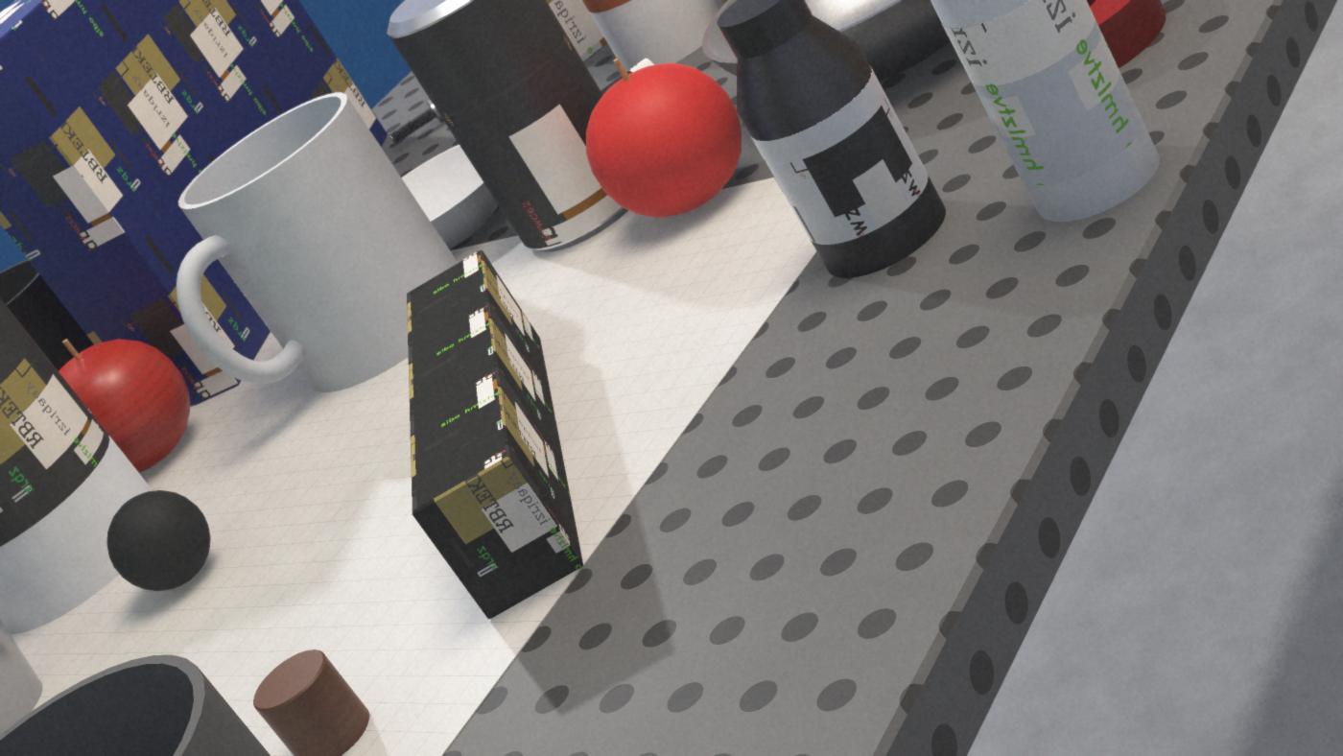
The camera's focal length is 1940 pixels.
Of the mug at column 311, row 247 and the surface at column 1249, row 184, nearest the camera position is the mug at column 311, row 247.
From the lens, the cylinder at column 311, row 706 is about 23.3 in away.
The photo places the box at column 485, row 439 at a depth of 24.3 in.
